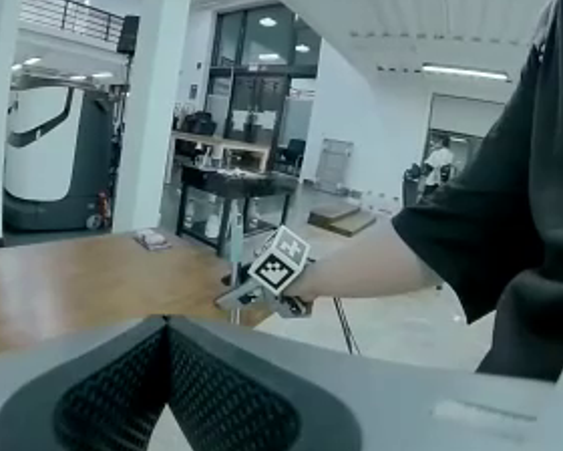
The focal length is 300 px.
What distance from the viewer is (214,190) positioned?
212.6 centimetres

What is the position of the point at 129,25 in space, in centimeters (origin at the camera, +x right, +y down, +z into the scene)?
(-113.1, -163.7, 190.5)

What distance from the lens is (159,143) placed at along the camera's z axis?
5.519ft

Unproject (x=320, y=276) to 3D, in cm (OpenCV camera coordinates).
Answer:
(6.7, 8.7, 54.6)

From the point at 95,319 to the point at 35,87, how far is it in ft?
5.441

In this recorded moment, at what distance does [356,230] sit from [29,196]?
4.109 metres

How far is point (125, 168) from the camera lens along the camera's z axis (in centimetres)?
168.4

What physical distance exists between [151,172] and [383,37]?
3.729 meters

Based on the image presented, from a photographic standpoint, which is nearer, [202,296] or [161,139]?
[202,296]

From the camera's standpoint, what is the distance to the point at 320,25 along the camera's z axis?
3.254 metres

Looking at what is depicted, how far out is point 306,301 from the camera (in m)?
0.580

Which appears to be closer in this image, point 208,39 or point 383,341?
point 383,341

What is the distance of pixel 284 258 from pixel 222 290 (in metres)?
0.381

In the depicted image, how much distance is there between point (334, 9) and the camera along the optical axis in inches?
124.63

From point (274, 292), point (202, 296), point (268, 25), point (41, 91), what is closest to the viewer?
point (274, 292)

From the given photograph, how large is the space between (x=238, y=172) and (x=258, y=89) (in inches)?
133.67

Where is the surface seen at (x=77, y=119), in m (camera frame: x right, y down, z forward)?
(-1.245, -0.652, 1.516)

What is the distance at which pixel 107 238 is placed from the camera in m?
0.912

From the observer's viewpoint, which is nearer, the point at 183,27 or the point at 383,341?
the point at 183,27

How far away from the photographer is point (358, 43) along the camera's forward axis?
3897 mm

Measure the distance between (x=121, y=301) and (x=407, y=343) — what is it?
2134 mm

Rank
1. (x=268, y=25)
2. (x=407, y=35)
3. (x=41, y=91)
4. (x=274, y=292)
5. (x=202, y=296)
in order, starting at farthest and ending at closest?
(x=268, y=25)
(x=407, y=35)
(x=41, y=91)
(x=202, y=296)
(x=274, y=292)

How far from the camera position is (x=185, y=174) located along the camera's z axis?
219.5 cm
